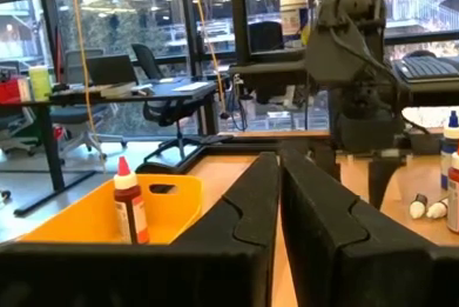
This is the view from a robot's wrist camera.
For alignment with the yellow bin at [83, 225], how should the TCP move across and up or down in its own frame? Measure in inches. 8.2 inches to the left, 9.7 inches down
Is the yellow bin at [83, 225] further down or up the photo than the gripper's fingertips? down
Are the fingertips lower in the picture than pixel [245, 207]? no
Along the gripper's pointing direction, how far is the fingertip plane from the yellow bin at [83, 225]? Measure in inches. roughly 11.2 inches
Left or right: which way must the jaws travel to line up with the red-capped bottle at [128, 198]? left
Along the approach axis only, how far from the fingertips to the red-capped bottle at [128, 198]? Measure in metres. roughly 0.312 metres
